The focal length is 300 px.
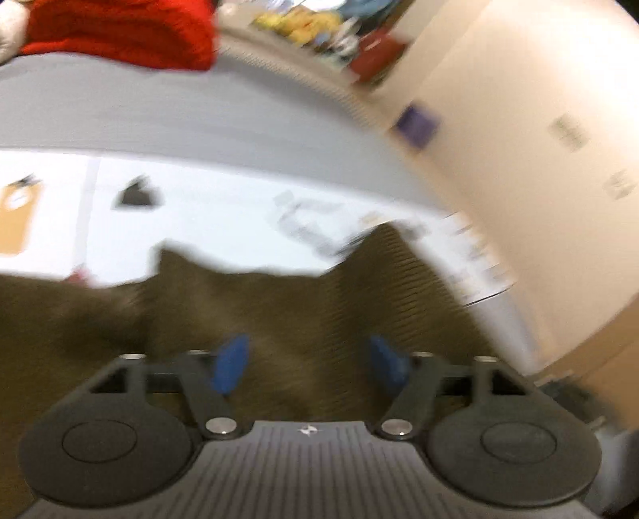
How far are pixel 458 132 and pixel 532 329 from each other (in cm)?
113.7

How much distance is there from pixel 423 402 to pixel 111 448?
7.9 cm

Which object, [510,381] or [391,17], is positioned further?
[391,17]

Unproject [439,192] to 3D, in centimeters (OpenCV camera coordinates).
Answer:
(47.0, -26.4, 109.8)

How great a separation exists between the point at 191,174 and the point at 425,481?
1.498ft

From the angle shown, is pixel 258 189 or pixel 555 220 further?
pixel 555 220

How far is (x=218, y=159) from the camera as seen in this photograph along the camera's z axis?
47.7 cm

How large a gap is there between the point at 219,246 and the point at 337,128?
83.2cm

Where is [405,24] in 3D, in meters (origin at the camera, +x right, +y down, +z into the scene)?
(0.530, -1.448, 1.364)

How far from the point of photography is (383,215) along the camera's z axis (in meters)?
0.69

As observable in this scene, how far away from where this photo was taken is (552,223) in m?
1.08

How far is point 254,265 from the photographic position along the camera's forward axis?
362 mm

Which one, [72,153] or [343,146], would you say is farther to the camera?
[343,146]

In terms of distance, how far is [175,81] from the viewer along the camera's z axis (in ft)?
1.97

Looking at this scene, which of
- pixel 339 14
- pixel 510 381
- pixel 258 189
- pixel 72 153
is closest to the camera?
pixel 510 381

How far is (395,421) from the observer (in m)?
0.07

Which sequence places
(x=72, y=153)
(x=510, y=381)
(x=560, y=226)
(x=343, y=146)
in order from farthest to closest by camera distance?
(x=560, y=226)
(x=343, y=146)
(x=72, y=153)
(x=510, y=381)

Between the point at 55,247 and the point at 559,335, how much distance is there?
1.63 metres

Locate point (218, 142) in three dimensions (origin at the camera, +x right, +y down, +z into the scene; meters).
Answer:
(-0.190, -0.223, 0.516)

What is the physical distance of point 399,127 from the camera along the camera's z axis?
1.50m

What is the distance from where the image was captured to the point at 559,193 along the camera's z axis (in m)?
1.05

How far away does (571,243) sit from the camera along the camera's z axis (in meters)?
1.01

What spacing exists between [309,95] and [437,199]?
2.321 feet
